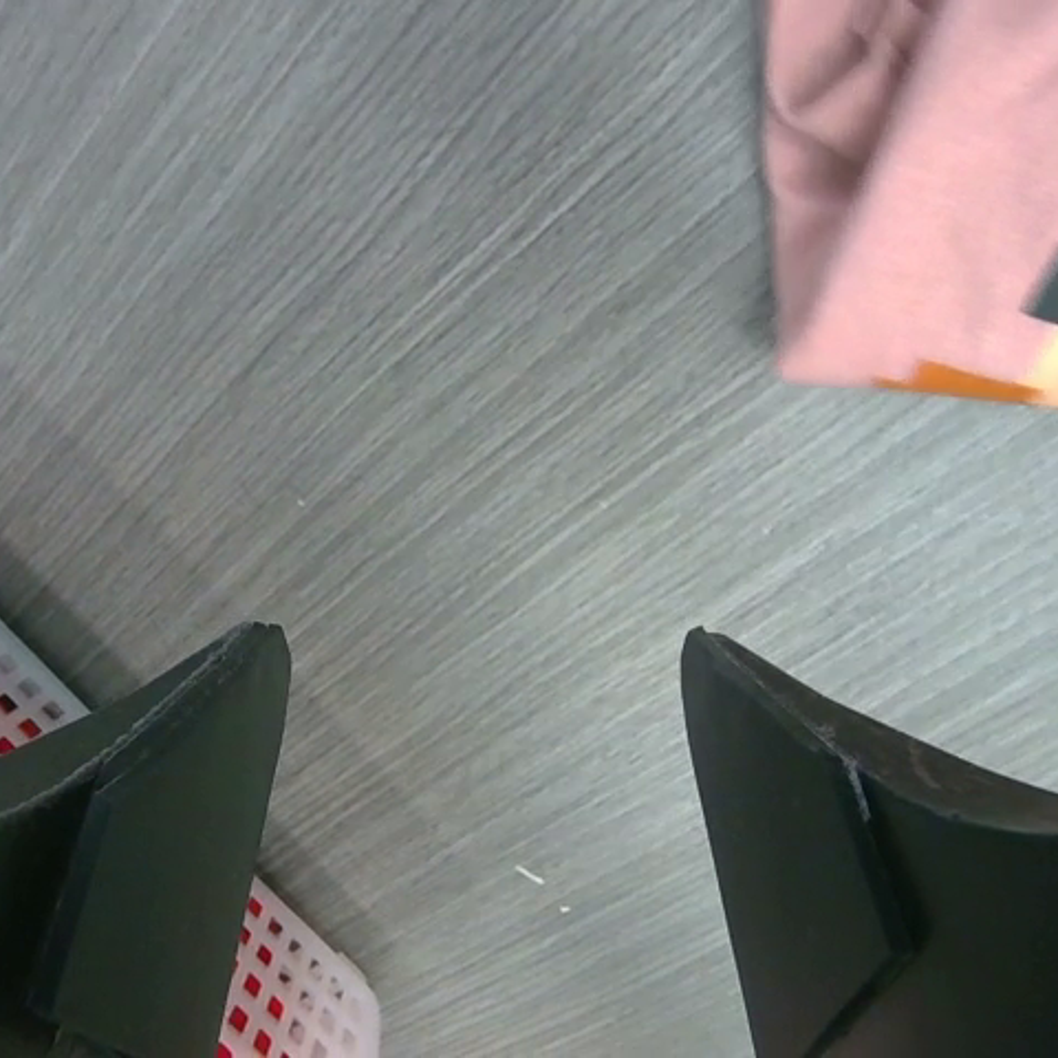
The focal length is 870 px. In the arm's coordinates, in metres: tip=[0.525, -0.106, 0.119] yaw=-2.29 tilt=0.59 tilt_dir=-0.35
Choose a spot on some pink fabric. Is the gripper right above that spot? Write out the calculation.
Pink fabric: pixel (953, 142)
Going straight down, the gripper lands at: (569, 486)
Offset right in the picture ≈ 0.079 m
Offset up in the picture ≈ 0.085 m
Picture right, in the arm's axes = (cos(yaw), sin(yaw)) = (cos(-2.29), sin(-2.29)) = (-0.659, -0.752)
Picture up, in the arm's axes = (-sin(yaw), cos(yaw)) = (0.752, -0.659)
Move = offset right × picture right + offset up × picture up = 0.079 × (-0.659, -0.752) + 0.085 × (0.752, -0.659) = (0.012, -0.115) m
Goal = tip + move = (0.525, -0.106) + (0.012, -0.115) = (0.537, -0.221) m
Distance to move = √(0.012² + (-0.115)²) = 0.116 m
Lined up (within 0.02 m)? 0.116 ≥ 0.02, so no
